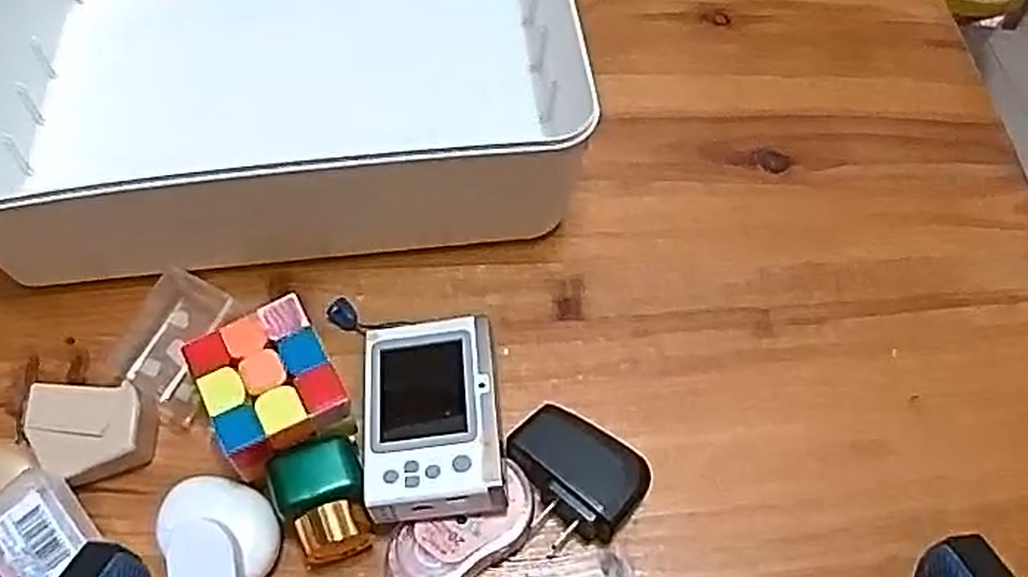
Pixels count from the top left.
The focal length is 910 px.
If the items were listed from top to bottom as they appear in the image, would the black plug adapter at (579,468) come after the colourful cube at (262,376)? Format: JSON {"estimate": "yes"}
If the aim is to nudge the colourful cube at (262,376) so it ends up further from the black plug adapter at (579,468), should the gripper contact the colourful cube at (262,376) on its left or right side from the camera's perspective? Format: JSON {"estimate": "right"}
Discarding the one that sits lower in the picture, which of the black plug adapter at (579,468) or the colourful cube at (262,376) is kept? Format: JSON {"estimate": "the colourful cube"}
